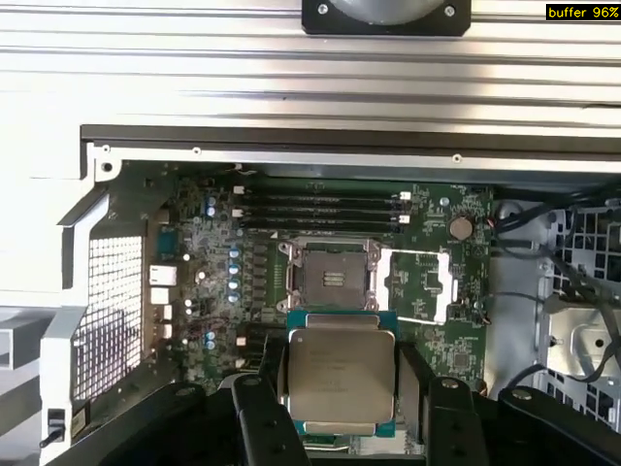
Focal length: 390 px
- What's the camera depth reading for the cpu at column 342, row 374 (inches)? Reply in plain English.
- Relative to the camera, the cpu at column 342, row 374 sits at a depth of 6.1 in.
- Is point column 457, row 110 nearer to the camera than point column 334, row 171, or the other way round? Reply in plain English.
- Of point column 334, row 171 and point column 457, row 110, the camera is closer to point column 457, row 110.
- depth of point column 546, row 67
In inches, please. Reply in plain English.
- Along the camera's viewing axis, point column 546, row 67 is 7.5 in out.
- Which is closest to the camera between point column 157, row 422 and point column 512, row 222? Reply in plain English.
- Between point column 157, row 422 and point column 512, row 222, the lens is nearest to point column 157, row 422.
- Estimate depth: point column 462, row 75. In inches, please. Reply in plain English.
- From the lens, point column 462, row 75 is about 7.6 in away.
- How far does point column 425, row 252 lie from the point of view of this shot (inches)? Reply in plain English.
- By my estimate, point column 425, row 252 is 13.9 in from the camera.
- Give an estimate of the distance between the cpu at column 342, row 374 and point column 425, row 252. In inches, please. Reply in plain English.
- distance from the cpu at column 342, row 374 to point column 425, row 252 is roughly 8.7 in
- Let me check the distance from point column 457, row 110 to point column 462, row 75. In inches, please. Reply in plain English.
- The vector from point column 457, row 110 to point column 462, row 75 has a length of 0.7 in.
